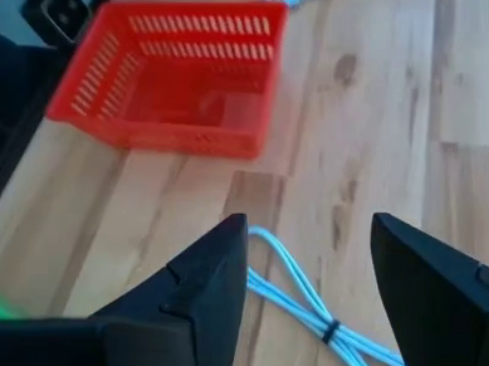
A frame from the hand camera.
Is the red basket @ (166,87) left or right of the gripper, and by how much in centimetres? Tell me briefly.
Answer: Looks like 10.4 cm left.
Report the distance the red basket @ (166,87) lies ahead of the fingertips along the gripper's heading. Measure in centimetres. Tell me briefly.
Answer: Something like 24.9 cm.
